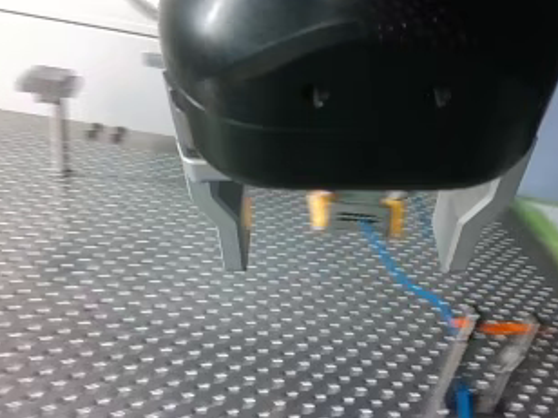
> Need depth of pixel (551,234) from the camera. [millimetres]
687 mm.
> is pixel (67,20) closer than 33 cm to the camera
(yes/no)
No.
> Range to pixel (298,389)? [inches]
14.8 in.
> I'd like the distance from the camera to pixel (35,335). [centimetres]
38.6 cm.
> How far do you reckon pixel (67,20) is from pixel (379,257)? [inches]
18.7 in.
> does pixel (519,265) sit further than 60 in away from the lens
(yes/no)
No.
